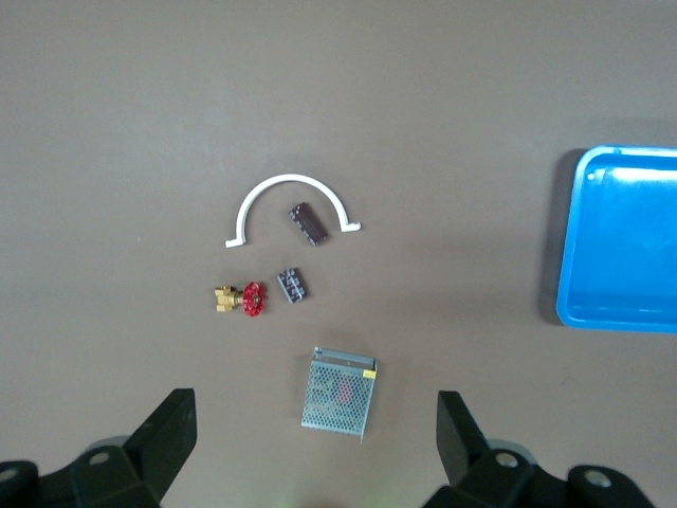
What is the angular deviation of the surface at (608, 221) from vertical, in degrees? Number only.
90
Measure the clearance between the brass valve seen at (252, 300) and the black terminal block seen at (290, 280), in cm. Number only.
2.7
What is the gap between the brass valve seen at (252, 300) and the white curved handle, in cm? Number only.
5.6
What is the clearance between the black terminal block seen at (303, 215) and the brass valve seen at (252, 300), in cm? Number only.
9.9
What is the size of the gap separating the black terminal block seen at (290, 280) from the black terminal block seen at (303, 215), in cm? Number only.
4.8
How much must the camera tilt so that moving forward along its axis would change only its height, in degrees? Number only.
10
